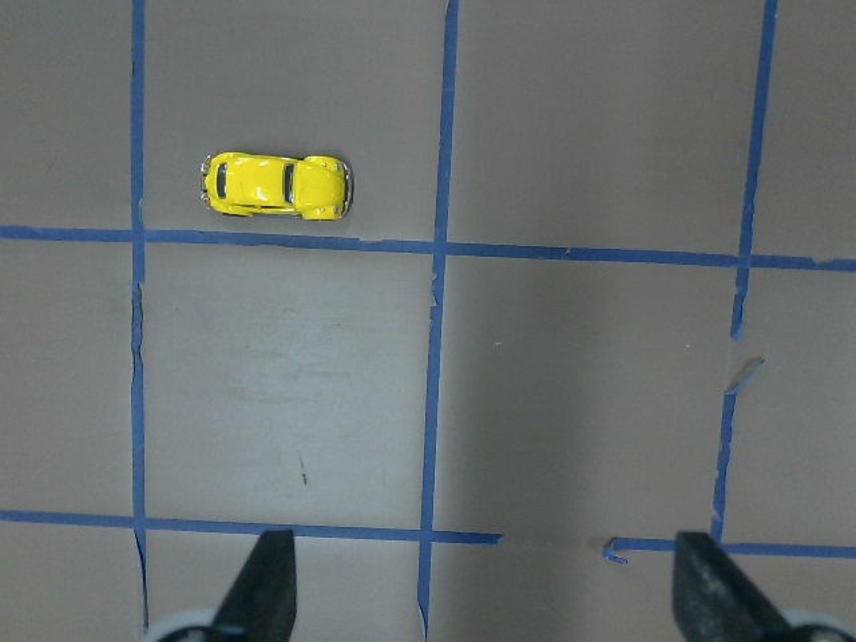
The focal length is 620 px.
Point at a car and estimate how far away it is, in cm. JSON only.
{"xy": [310, 187], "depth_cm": 45.2}
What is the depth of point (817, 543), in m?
0.518
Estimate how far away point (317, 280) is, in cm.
48.9
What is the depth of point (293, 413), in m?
0.500
